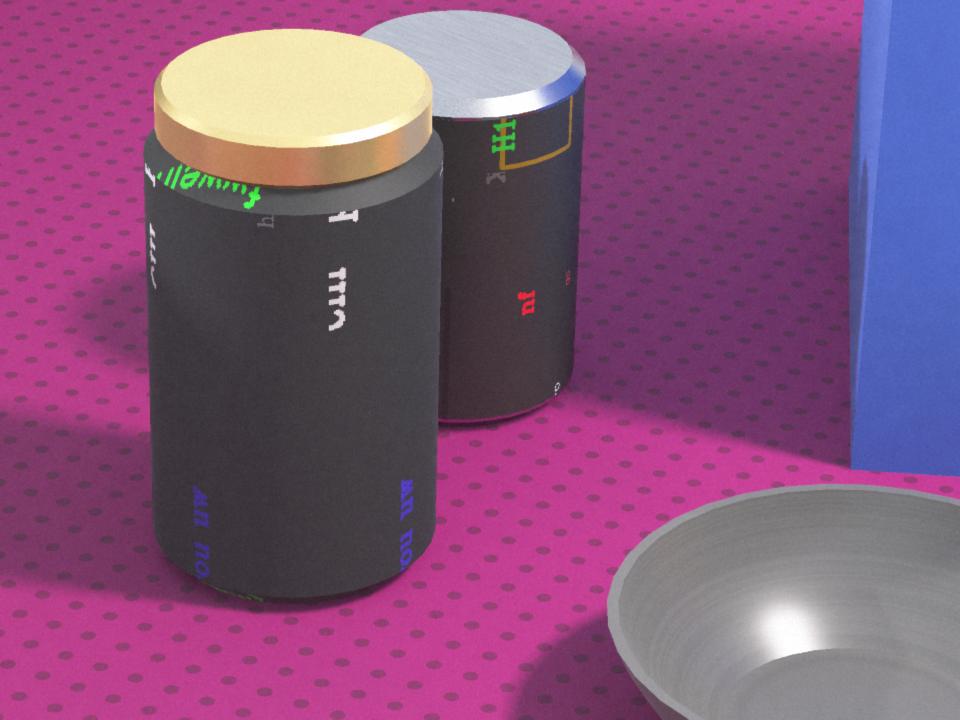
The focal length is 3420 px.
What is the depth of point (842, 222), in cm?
117.7
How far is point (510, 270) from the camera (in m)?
1.020
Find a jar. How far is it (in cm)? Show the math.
Position in the image: (293, 313)
Edges: (293, 29), (293, 603)
Size in pixels = 603 - 29 = 574 px
Physical size ~ 15.9 cm
Depth = focal length * physical size / size in pixels = 3420 * 15.9 / 574 = 94.7 cm
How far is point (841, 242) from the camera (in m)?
1.164
